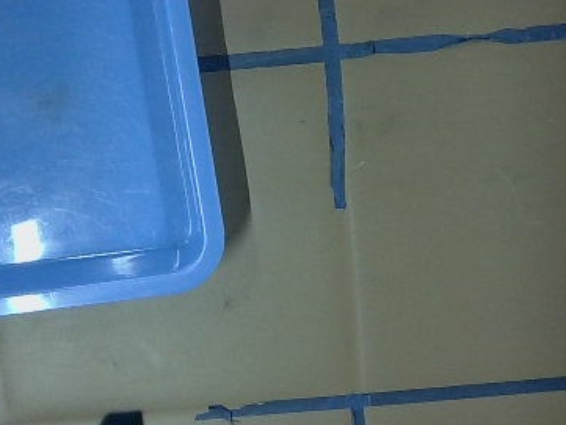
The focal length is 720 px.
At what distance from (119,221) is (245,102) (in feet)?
0.38

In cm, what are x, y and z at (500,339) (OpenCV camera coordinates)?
(14.9, 8.7, 49.7)

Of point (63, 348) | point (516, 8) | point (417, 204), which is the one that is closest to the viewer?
point (516, 8)

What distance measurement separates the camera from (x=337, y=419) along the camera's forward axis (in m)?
0.52

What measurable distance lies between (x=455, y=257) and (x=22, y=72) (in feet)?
1.00

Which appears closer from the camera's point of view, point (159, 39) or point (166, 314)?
point (159, 39)

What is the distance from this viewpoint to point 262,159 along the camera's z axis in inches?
18.58

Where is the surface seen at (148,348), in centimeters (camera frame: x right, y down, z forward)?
(-9.2, 9.3, 50.9)

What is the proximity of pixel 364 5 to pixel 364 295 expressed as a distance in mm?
192

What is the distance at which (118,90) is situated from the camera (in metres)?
0.46

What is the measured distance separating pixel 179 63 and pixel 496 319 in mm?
270

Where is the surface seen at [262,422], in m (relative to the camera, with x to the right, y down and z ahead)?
(-0.014, 0.146, 0.520)

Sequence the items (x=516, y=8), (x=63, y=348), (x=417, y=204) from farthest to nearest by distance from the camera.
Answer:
(x=63, y=348) → (x=417, y=204) → (x=516, y=8)

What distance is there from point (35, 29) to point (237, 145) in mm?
146

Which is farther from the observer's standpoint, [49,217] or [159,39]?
[49,217]

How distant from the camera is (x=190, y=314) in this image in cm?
50.2

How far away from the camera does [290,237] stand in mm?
485

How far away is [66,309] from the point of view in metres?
0.51

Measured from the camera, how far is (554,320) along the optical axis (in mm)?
493

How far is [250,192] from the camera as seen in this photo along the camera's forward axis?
18.82 inches

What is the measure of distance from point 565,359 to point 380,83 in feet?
0.76

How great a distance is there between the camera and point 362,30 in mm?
448

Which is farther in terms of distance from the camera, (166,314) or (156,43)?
(166,314)
